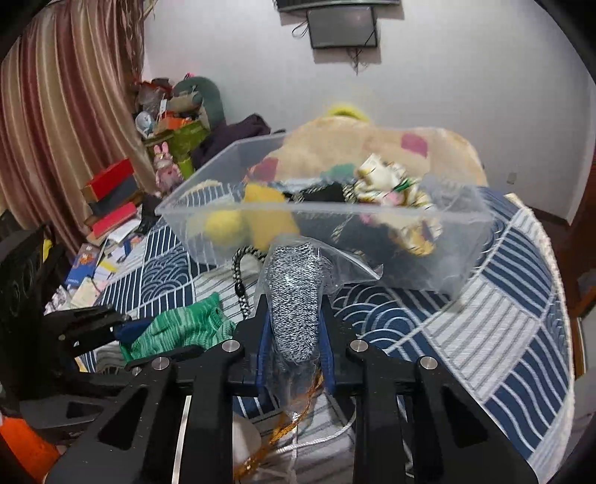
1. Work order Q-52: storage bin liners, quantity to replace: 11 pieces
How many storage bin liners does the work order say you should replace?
The work order says to replace 11 pieces.
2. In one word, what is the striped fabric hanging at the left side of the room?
Curtain
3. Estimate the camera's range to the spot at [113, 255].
25.3 inches
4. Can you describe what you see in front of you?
My black gripper is holding a clear bag with a speckled grey item in it, in front of a see-through bin of assorted things on a blue and white patterned cover, with a cluttered pile and a striped curtain to the left.
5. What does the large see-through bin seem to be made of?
Clear plastic
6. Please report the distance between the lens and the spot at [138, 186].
38.1 inches
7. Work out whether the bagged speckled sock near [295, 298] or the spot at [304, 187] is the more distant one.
The spot at [304, 187]
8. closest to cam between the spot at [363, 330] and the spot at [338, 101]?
The spot at [363, 330]
